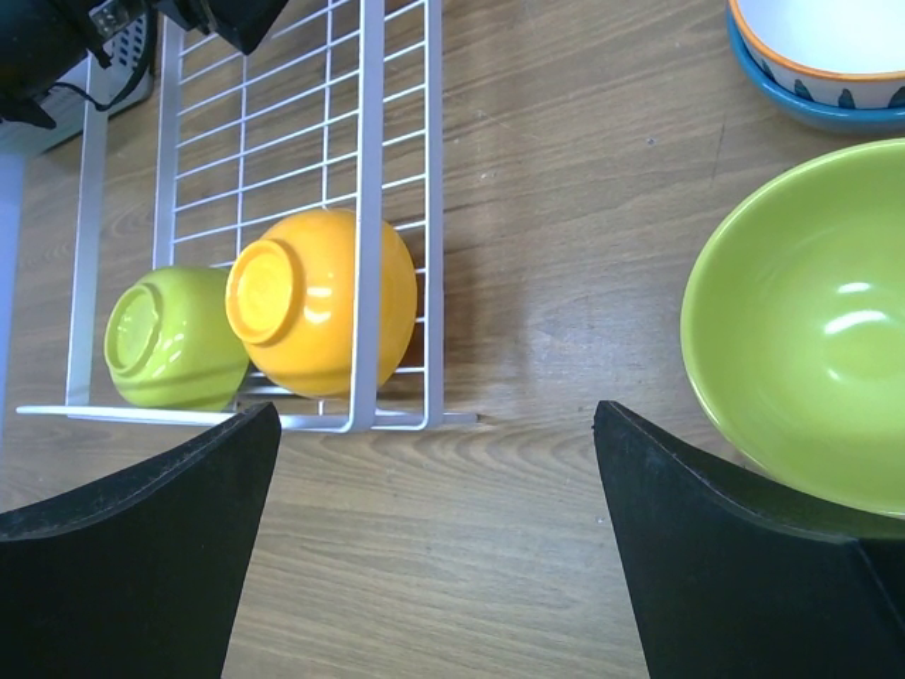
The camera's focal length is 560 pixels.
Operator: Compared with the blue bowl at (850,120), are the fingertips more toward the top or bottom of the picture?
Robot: bottom
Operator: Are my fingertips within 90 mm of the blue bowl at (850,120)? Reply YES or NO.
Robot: NO
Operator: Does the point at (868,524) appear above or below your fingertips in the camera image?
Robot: below
